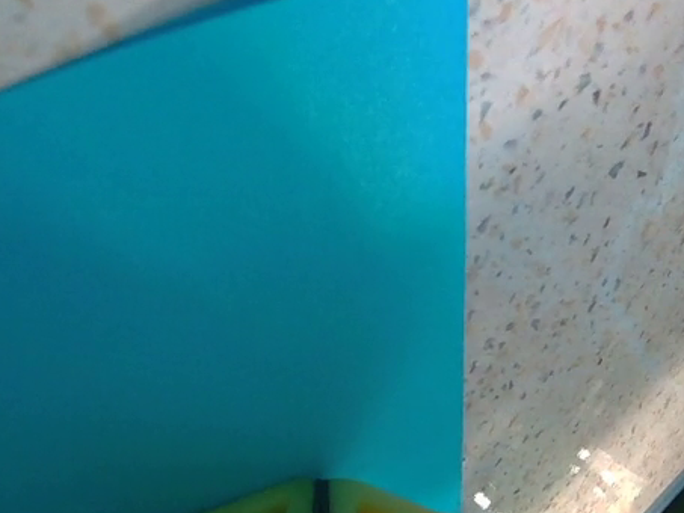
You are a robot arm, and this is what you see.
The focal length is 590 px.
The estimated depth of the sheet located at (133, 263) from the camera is five centimetres.
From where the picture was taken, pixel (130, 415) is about six centimetres away.
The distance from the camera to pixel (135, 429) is six centimetres.
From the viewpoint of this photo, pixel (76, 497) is six centimetres away.
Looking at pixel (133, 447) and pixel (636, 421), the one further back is pixel (636, 421).
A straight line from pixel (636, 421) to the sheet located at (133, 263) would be twenty centimetres long.
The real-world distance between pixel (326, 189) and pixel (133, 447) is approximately four centimetres.
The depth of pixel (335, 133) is six centimetres.
